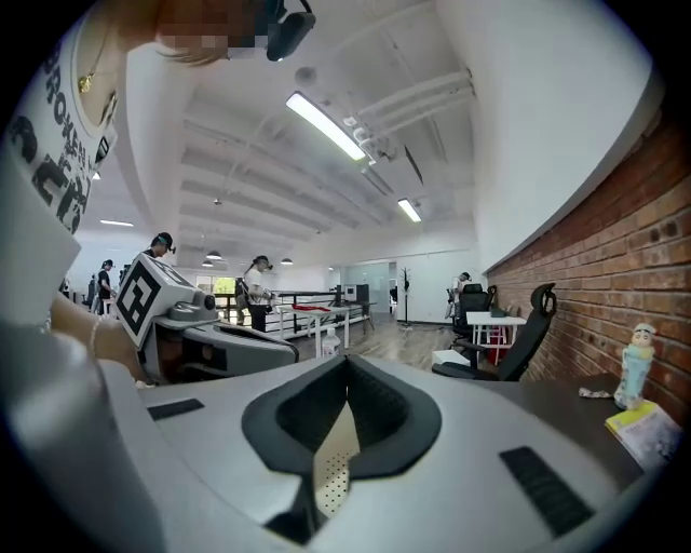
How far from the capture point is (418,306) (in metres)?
4.64

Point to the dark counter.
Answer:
(567, 399)

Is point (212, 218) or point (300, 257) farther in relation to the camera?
point (300, 257)

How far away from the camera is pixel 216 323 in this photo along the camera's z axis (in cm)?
14.7

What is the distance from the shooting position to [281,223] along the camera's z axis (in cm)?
508.6

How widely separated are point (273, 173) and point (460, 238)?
16.669 feet

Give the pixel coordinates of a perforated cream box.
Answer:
(330,475)

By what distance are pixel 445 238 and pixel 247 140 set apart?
5.23 m

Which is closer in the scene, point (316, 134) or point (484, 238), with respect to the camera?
point (316, 134)

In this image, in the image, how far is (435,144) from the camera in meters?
1.94

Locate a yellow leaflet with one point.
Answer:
[648,428]

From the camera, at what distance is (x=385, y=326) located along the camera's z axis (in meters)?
4.64

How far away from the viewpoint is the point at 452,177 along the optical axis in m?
2.61

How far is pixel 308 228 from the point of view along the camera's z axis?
5604mm

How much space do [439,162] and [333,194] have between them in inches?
102.22

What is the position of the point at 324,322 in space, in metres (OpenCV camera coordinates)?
(-0.622, 1.340, 4.418)

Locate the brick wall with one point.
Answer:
(617, 250)

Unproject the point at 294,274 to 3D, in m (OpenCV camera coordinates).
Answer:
(-1.826, 0.012, 5.503)

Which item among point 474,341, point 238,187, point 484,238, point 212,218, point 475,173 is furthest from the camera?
point 212,218

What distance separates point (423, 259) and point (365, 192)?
2.61 meters

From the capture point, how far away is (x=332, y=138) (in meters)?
1.68
